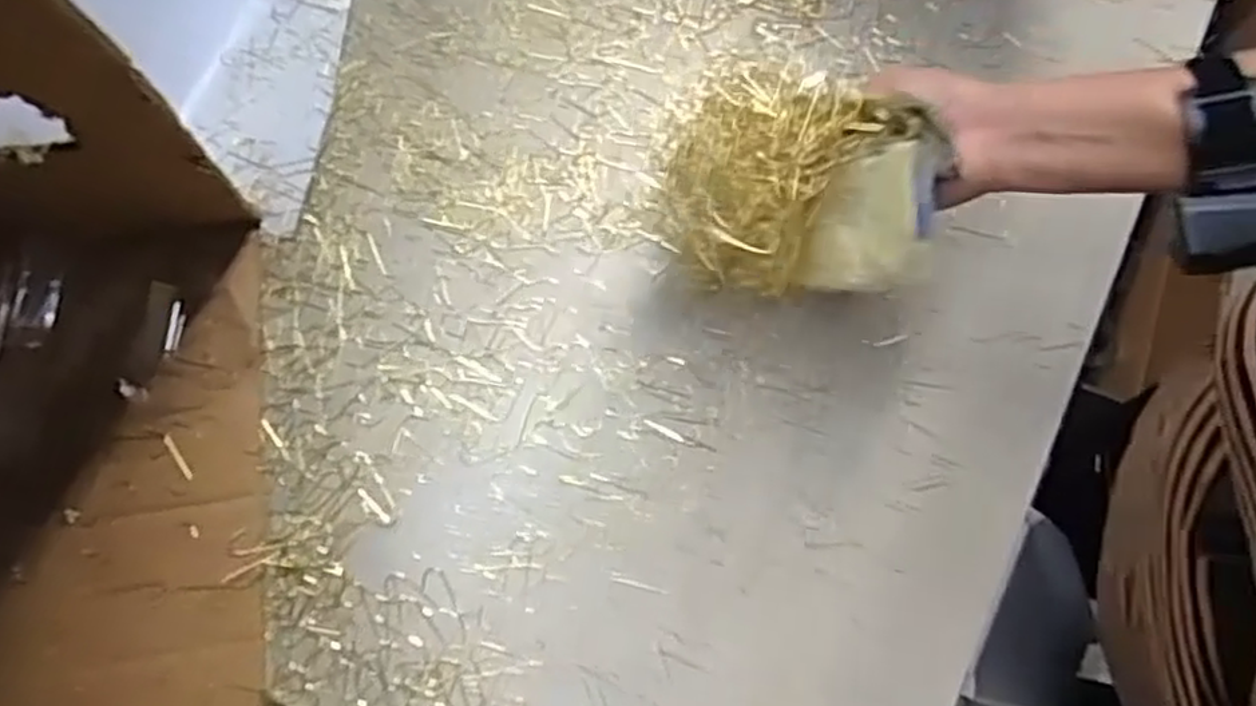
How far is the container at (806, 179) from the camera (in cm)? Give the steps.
Edges: (662, 172), (950, 172)
Physical size ≈ 15.2 cm
Size in pixels = 950 − 662 = 288 px
Focal length ≈ 890 px
Depth = focal length × physical size ÷ size in pixels = 890 × 15.2 ÷ 288 = 47.0 cm
